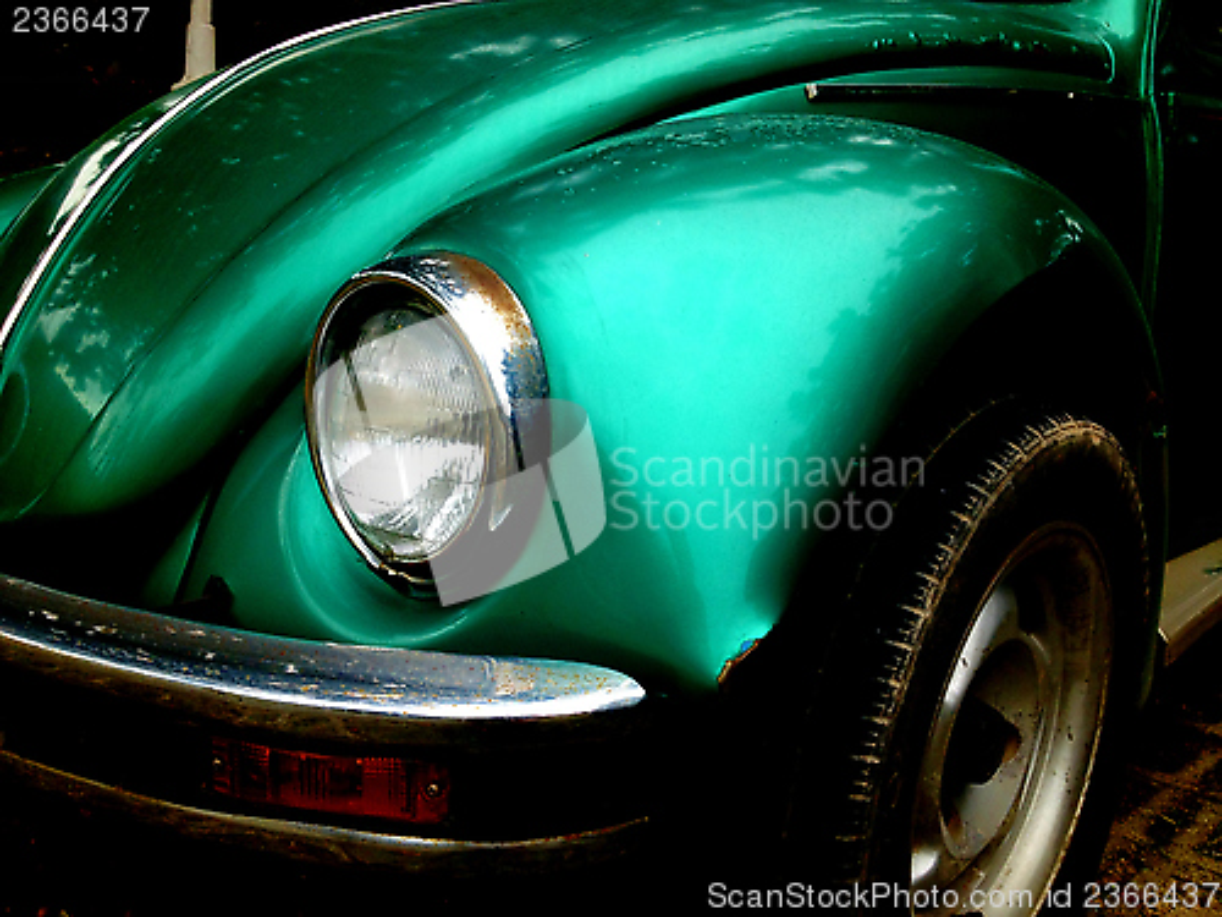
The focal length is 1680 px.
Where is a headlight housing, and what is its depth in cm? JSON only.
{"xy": [424, 409], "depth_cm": 102.6}
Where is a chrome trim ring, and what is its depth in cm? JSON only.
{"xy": [499, 377], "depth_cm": 98.1}
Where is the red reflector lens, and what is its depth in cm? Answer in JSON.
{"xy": [331, 781], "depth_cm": 99.7}
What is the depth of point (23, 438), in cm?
124.0
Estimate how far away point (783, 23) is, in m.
1.355
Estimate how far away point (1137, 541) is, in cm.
128.7
